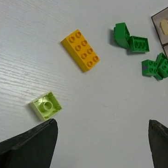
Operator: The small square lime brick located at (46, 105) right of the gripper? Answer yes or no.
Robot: No
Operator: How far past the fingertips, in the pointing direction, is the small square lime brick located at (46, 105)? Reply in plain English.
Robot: Counting only the direction the gripper points, the small square lime brick located at (46, 105) is ahead of the jaw tips by 8.2 cm.
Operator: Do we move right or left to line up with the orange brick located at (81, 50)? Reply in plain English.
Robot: Aligning the TCP with the orange brick located at (81, 50) requires a shift to the left.
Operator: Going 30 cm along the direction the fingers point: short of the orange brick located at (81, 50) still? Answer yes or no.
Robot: No
